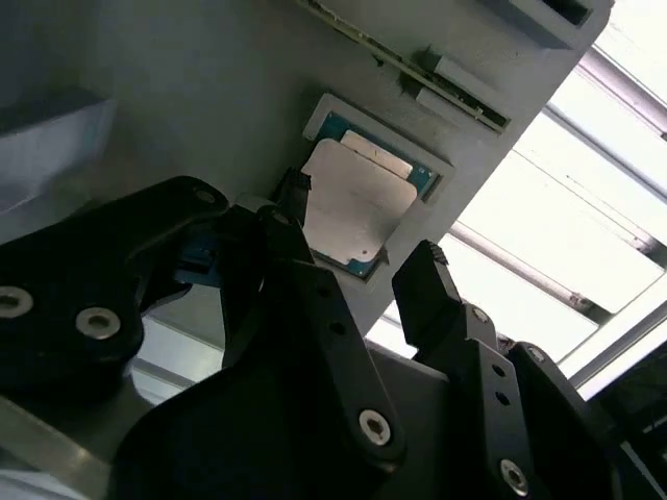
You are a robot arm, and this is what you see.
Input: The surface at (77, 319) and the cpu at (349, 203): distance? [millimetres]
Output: 109 mm
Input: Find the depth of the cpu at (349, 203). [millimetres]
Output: 158 mm
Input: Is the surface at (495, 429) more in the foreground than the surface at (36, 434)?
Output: nope
